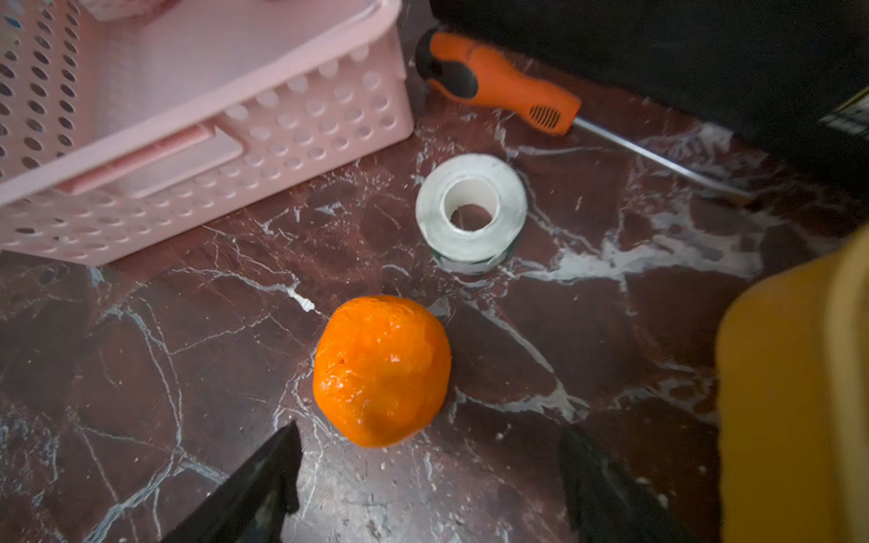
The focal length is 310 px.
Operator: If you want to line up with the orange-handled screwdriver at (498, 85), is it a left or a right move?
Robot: right
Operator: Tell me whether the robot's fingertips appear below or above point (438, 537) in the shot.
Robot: above
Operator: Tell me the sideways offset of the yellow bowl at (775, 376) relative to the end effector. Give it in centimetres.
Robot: 11.5 cm right
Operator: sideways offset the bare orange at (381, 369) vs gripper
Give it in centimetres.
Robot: 2.0 cm left
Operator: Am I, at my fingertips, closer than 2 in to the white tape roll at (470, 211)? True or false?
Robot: false
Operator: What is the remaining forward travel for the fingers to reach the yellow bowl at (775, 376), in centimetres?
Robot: roughly 1.4 cm
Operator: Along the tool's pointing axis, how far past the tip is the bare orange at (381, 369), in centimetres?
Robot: roughly 3.3 cm
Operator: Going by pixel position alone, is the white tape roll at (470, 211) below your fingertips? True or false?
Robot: false
